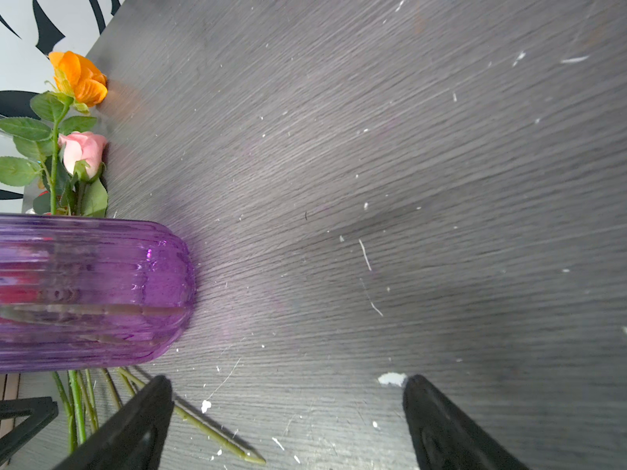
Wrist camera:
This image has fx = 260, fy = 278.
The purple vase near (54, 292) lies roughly 5.9 inches from the fingertips.
